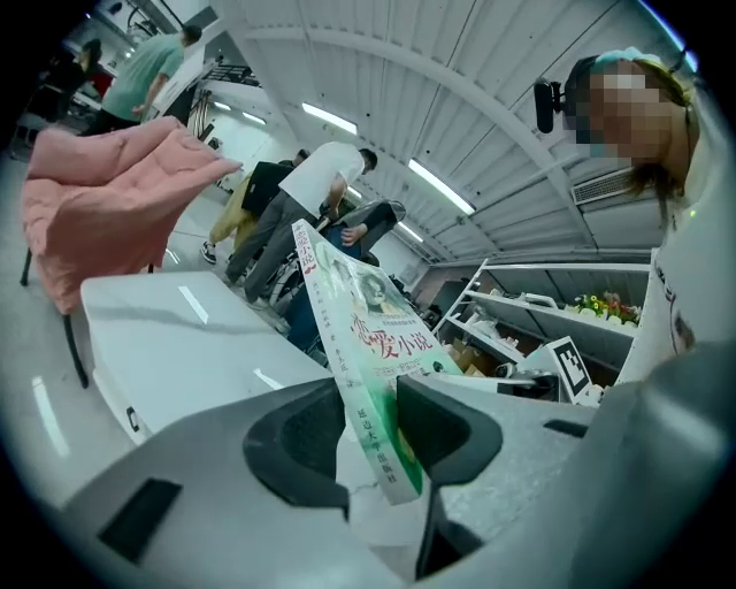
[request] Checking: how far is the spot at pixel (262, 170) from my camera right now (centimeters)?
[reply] about 127.8 cm
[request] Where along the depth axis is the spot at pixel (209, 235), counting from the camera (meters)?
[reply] about 1.276 m
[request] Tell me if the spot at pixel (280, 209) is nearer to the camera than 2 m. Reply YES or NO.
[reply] YES
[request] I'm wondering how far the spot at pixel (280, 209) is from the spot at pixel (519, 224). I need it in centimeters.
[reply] about 331.7 cm
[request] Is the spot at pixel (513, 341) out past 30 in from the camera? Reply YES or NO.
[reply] YES
